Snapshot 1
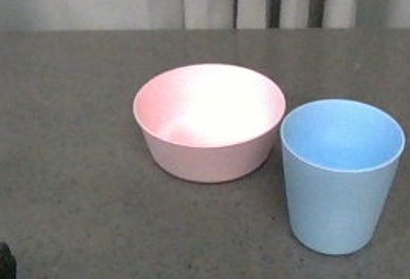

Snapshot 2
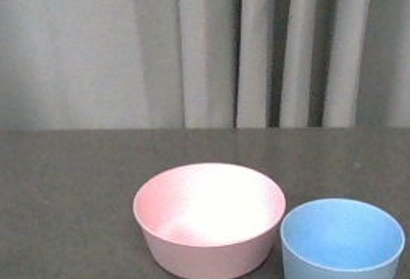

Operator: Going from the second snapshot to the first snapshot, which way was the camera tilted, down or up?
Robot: down
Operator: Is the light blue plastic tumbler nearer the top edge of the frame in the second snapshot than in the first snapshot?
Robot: no
